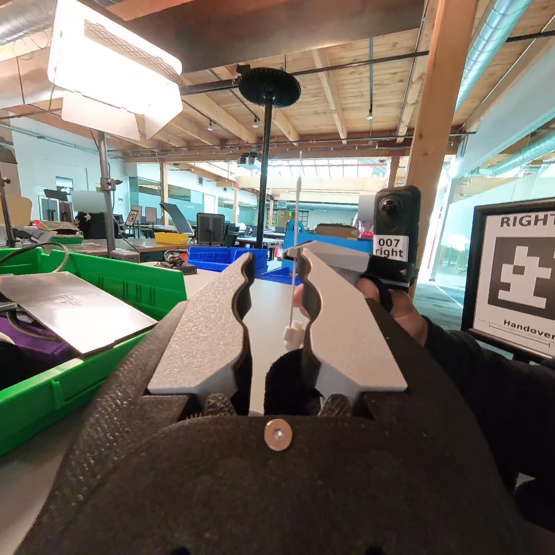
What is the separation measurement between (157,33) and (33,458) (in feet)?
11.02

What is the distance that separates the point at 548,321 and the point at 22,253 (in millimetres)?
898

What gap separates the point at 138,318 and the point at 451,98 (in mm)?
1916

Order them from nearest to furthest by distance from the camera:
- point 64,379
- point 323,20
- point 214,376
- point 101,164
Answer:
point 214,376 → point 64,379 → point 101,164 → point 323,20

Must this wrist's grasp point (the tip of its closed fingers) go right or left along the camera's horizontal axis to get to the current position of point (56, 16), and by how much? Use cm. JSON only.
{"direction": "left", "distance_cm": 39.6}

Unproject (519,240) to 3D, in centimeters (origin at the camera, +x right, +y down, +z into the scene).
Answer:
(48.1, -7.4, 46.3)

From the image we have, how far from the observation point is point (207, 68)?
215.7cm

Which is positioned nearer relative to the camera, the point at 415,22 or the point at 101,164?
the point at 101,164

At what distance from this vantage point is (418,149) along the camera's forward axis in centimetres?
143.5

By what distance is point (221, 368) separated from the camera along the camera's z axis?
6.8 centimetres

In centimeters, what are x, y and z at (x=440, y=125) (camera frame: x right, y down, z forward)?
(96.3, -90.0, 137.9)

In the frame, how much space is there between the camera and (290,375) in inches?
5.94

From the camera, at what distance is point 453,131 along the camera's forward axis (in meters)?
4.61

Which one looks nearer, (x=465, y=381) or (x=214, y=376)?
(x=214, y=376)

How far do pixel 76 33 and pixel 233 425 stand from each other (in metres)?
0.67

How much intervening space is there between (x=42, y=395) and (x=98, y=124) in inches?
30.23

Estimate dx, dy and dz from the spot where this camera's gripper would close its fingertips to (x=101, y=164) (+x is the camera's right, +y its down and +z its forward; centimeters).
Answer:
(-52.0, -31.8, 53.4)

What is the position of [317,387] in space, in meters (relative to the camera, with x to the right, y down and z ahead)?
(0.013, 0.036, 0.076)

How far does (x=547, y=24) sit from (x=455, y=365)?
4394 millimetres

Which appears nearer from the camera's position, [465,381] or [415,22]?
[465,381]

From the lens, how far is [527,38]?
2260 millimetres

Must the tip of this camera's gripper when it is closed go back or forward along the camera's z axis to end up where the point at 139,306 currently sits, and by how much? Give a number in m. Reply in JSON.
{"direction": "forward", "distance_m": 0.158}

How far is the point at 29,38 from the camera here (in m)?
2.53

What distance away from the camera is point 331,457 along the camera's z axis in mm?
47

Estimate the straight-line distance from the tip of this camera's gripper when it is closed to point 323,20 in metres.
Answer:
2.54

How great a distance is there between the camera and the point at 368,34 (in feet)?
5.52

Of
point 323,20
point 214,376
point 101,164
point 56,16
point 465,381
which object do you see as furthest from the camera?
point 323,20
